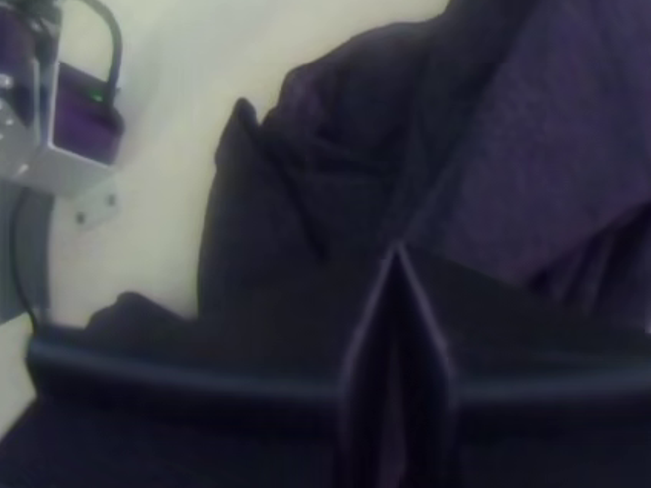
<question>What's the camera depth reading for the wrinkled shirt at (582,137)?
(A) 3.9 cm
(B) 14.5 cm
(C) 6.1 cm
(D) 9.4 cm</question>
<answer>B</answer>
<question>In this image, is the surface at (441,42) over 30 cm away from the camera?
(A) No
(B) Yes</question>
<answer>A</answer>
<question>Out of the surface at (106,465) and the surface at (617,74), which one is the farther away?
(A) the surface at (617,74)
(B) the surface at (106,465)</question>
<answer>A</answer>
